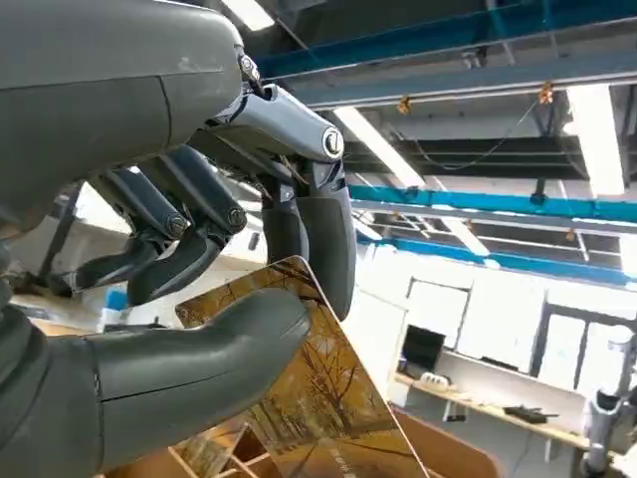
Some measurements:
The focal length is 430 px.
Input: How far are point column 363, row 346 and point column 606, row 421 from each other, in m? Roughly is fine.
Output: 1.48 meters
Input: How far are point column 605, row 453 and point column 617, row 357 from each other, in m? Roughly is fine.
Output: 0.36 meters
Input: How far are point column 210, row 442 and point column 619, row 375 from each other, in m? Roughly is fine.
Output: 1.87 meters
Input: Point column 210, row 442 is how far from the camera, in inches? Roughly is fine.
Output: 10 inches
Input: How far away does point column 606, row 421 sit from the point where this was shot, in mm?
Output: 1582 millimeters
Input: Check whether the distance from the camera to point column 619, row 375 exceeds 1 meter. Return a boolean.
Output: True
